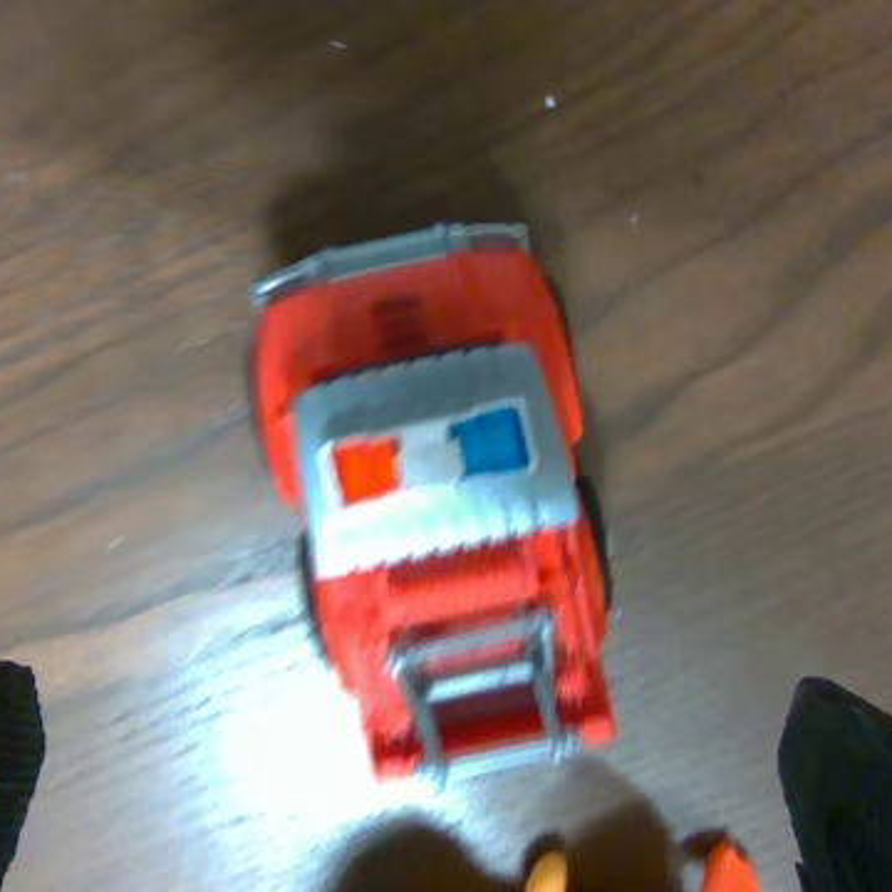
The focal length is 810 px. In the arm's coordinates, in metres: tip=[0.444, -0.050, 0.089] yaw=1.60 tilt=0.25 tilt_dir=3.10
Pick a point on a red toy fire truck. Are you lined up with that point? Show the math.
Red toy fire truck: at (419, 405)
Spot straight below the gripper: (395, 626)
Offset right in the picture ≈ 0.003 m
Offset up in the picture ≈ 0.036 m
Picture right, in the arm's axes = (cos(yaw), sin(yaw)) = (cos(1.60), sin(1.60)) = (-0.029, 1.000)
Picture up, in the arm's axes = (-sin(yaw), cos(yaw)) = (-1.000, -0.029)
Move = offset right × picture right + offset up × picture up = 0.003 × (-0.029, 1.000) + 0.036 × (-1.000, -0.029) = (-0.036, 0.002) m
Goal = tip + move = (0.444, -0.050) + (-0.036, 0.002) = (0.408, -0.048) m
Distance to move = √((-0.036)² + 0.002²) = 0.036 m
Lined up (within 0.02 m)? 0.036 ≥ 0.02, so no
